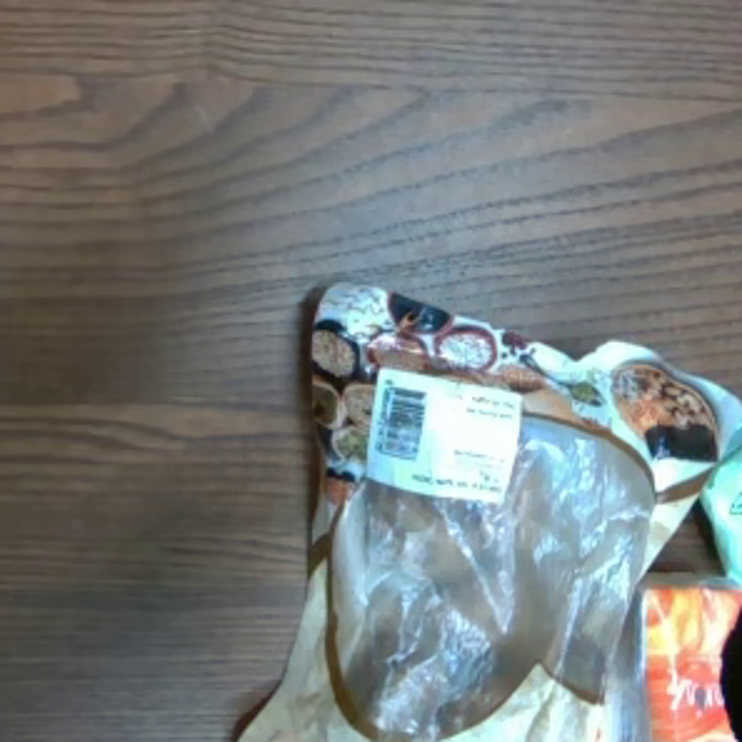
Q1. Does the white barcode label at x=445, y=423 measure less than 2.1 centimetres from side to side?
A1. Nope

